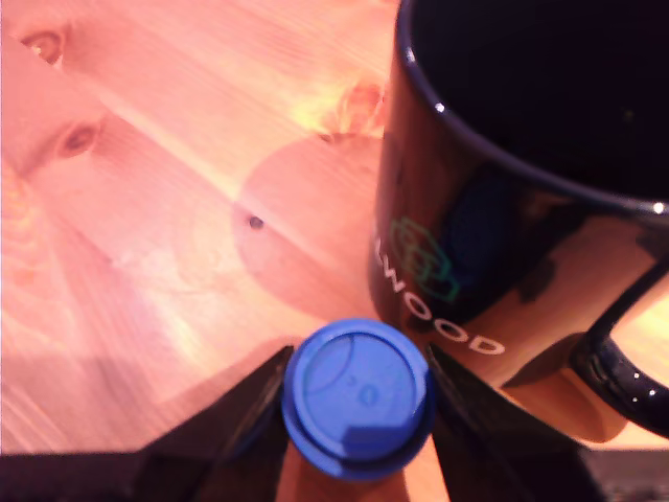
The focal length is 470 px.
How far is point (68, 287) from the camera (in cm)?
16.7
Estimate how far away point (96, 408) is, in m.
0.15
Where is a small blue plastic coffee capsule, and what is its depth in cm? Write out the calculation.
Position in the image: (359, 396)
Edges: (358, 319), (358, 479)
Size in pixels = 479 - 319 = 160 px
True size ≈ 3.4 cm
Depth = focal length * true size / size in pixels = 470 * 3.4 / 160 = 10.0 cm
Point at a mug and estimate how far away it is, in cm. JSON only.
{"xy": [518, 251], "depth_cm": 8.6}
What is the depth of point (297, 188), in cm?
19.0
